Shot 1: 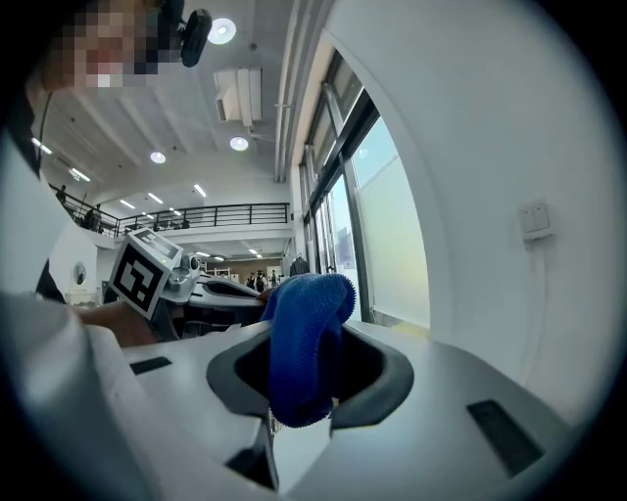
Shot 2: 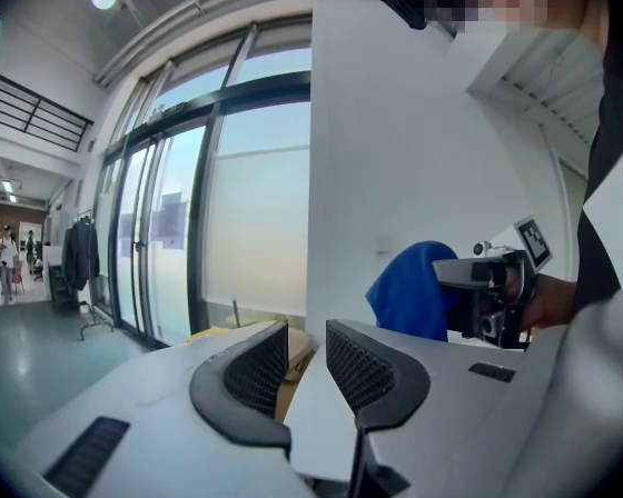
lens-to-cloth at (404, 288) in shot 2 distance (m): 0.17
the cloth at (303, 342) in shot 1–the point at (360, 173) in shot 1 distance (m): 1.72
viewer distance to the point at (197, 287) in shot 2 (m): 1.17
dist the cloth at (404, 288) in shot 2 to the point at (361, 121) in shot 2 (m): 0.97
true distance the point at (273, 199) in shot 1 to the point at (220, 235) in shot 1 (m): 2.22
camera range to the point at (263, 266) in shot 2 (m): 1.19
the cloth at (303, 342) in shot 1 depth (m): 0.06
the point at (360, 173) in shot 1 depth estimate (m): 1.46
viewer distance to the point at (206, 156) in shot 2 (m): 1.15
